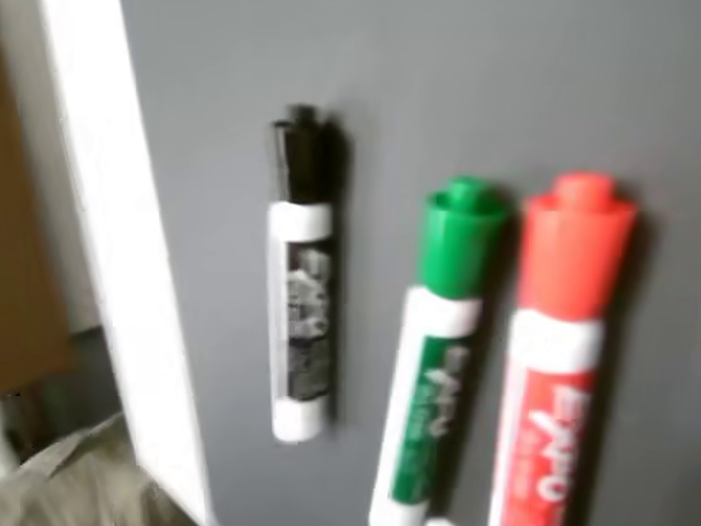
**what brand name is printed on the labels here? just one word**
expo

**Between the black marker located at (301, 272) and point (133, 140), how far is it? Reply in plain English.**
Straight-line distance, point (133, 140) to the black marker located at (301, 272): 140 mm.

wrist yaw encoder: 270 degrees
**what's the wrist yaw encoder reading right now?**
the wrist yaw encoder reads 270 degrees.

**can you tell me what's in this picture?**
three markers with black, green and red caps are laid out on a plain surface in a slightly blurry shot.

**From the camera, how far is the red marker located at (561, 390)? Answer in a sentence.**
By my estimate, the red marker located at (561, 390) is 95 mm from the camera.

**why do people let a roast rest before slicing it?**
resting helps the meat hold on to its juices when it's cut.

**How much farther from the viewer is the green marker located at (438, 351) than point (629, 10)? Answer in a sentence.**
Along the optical axis, the green marker located at (438, 351) is offset behind point (629, 10) by 37 mm.

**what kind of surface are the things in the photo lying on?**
a flat grey surface

